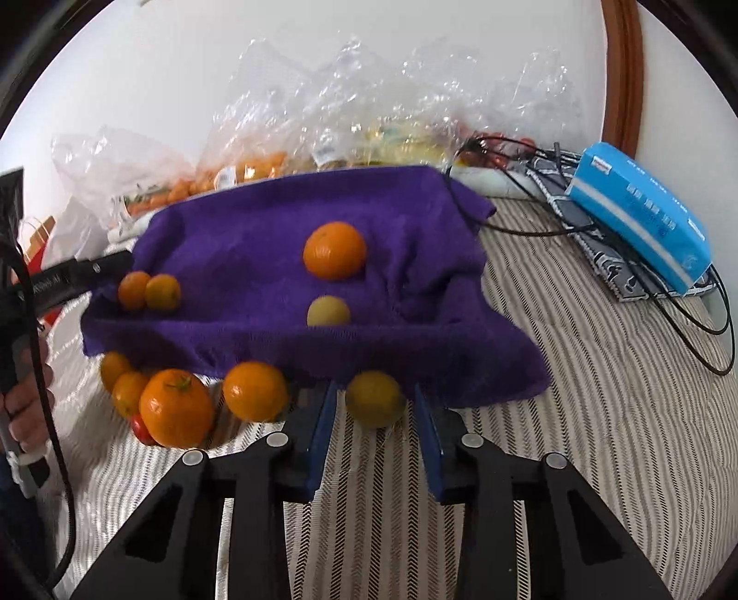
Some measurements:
how far is the point at (x=449, y=93) from the yellow fruit at (x=376, y=399) in real life
(in inches) Tell me briefly. About 13.1 inches apart.
Which is the far one, the point at (x=567, y=366) or the yellow fruit at (x=376, y=399)? Answer in a sentence. The farther one is the point at (x=567, y=366).
The point at (x=309, y=468) vs the point at (x=436, y=129): is the first one farther from the camera? no
distance from camera to the point at (x=175, y=404)? (in inches) Tell me briefly. 4.3 inches, roughly.
